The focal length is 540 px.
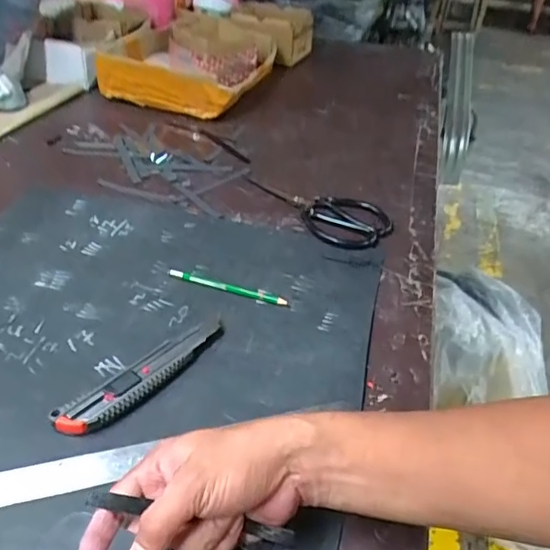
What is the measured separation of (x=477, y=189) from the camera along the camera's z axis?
2.469 metres

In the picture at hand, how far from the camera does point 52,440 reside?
1.403ft

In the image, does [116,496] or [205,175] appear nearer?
[116,496]

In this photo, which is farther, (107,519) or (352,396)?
(352,396)

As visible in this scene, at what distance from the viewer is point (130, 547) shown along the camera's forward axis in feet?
1.053

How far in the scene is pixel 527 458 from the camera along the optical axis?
33.5 cm

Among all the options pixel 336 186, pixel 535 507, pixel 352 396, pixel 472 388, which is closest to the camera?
pixel 535 507

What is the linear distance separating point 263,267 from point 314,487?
12.17 inches

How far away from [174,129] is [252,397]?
58.8cm

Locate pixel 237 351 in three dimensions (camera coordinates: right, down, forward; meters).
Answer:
(-0.036, 0.074, 0.520)

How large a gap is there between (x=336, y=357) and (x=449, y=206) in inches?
77.49

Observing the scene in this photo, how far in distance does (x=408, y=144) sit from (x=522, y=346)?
2.227ft

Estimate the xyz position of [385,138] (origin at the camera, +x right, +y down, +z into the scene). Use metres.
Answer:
(0.208, -0.256, 1.021)

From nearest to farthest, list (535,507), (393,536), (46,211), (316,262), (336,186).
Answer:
(535,507) < (393,536) < (316,262) < (46,211) < (336,186)

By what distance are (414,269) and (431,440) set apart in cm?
32.1

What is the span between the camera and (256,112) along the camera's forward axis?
1.016 meters

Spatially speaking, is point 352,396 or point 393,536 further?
point 352,396

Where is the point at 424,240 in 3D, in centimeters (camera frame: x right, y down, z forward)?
(18.8, -4.4, 68.3)

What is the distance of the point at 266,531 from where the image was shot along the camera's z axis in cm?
34.6

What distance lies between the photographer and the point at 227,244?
0.648m

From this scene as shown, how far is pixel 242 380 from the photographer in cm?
49.0

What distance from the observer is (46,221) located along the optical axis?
0.682 meters

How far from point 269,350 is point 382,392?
0.373 feet
